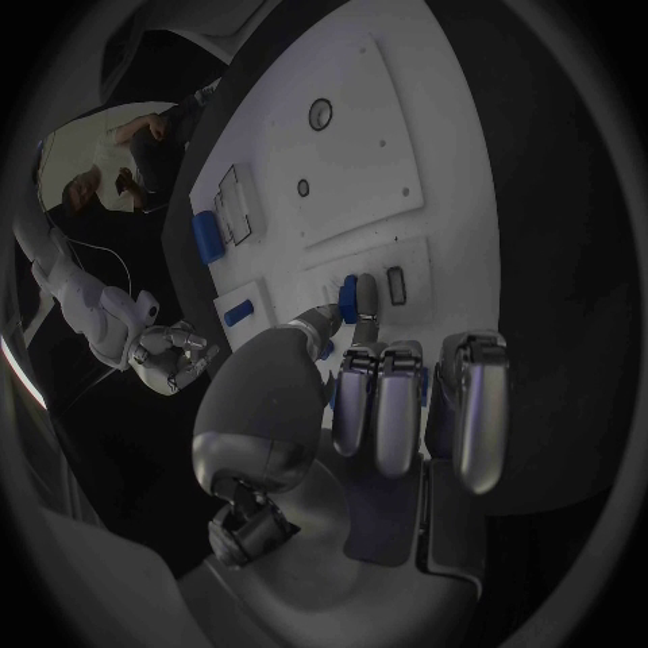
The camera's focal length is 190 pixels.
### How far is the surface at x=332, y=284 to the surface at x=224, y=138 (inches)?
8.4 inches

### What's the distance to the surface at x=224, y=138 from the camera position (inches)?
6.7 inches

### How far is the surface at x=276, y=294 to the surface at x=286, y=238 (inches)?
2.5 inches

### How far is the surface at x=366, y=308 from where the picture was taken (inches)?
5.0 inches

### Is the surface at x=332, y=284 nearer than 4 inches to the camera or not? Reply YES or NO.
NO

